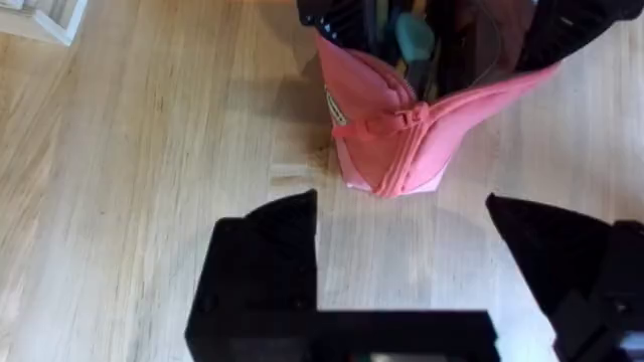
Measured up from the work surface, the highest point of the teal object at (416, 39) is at 0.042m.
